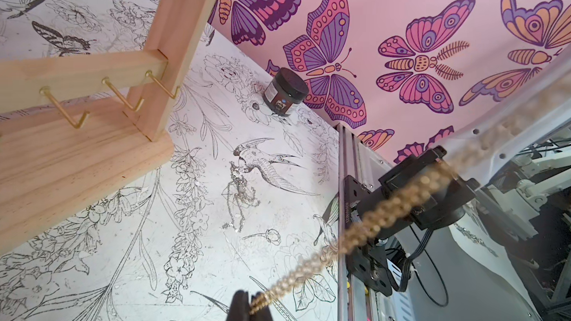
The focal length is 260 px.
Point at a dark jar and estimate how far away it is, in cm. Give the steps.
Pixel: (288, 91)
Edges: (271, 81), (299, 103)
Apparent size = √((299 - 271)² + (103 - 81)²) = 36 px
True size ≈ 6.5 cm
Distance from the camera = focal length × true size / apparent size = 260 × 6.5 / 36 = 46.9 cm
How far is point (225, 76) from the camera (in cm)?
48.8
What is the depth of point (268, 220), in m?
0.32
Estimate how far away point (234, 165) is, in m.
0.35
